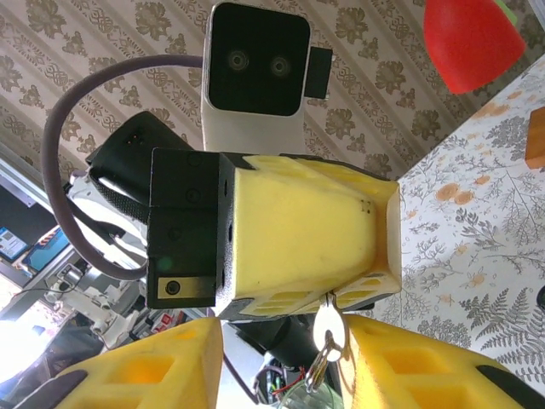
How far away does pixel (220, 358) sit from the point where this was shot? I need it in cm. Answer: Maybe 9.5cm.
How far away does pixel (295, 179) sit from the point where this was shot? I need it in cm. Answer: Maybe 8.0cm.
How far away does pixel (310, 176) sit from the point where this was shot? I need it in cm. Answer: Maybe 8.5cm.
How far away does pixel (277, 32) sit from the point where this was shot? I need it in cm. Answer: Maybe 13.9cm.
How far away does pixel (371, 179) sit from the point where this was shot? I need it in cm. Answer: Maybe 10.0cm.
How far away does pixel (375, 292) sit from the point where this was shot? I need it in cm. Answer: Maybe 9.3cm.
